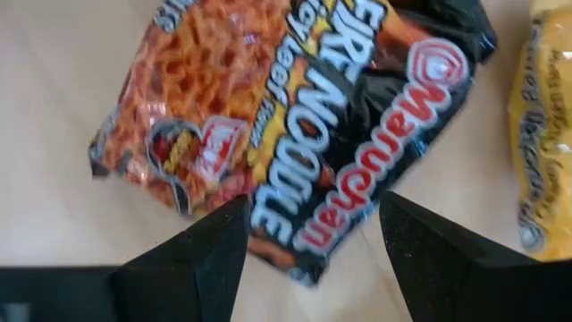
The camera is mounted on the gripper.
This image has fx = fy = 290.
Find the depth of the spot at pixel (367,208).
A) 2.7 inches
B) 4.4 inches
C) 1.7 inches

B

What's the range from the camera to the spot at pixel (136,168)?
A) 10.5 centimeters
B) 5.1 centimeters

A

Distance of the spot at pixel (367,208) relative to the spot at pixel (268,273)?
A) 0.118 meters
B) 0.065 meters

B

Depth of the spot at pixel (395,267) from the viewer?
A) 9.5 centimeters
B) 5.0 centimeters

A

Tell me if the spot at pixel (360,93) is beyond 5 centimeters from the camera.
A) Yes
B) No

A

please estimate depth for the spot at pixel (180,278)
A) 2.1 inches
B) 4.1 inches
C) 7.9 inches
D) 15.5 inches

A

